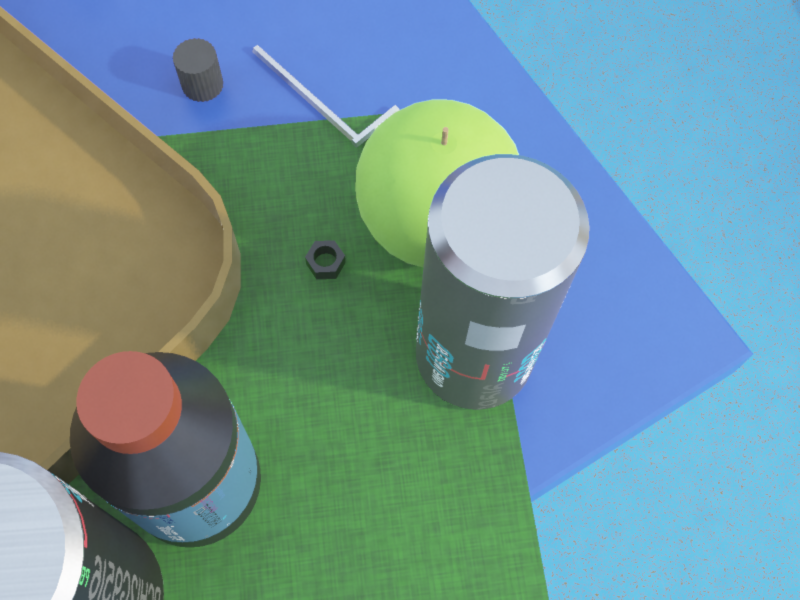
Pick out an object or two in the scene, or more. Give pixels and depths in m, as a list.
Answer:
- can (495, 276): 0.302 m
- bottle (165, 447): 0.309 m

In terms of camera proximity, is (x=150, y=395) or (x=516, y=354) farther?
(x=516, y=354)

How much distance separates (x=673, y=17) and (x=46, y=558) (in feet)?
5.084

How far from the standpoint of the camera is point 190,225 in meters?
0.454

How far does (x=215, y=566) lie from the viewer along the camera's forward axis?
39.6 centimetres

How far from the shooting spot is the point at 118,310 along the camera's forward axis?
0.436 m

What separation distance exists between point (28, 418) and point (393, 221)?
0.180 meters

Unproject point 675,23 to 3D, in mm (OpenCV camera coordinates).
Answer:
(463, -465, 1607)

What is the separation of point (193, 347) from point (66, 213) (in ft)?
0.324

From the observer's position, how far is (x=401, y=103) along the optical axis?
48.7 centimetres

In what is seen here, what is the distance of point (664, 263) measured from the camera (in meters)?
0.454

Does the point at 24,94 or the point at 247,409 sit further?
the point at 24,94

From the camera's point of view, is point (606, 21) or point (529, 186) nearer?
point (529, 186)

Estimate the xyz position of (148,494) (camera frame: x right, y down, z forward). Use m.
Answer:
(-0.083, 0.065, 0.317)

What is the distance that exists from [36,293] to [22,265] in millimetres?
16

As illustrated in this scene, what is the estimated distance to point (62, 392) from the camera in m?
0.421

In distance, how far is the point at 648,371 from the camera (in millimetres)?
433

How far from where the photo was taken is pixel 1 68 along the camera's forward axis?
487 mm
